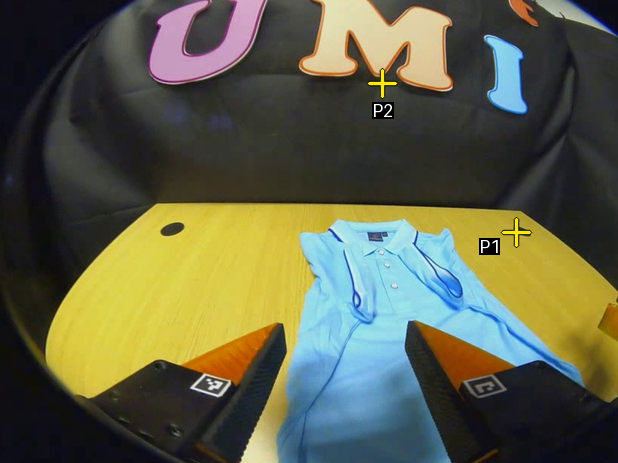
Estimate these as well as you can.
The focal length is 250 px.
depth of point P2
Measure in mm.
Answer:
386 mm.
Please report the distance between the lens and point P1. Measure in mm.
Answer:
Looks like 411 mm.
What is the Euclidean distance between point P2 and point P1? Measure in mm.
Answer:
The distance is about 495 mm.
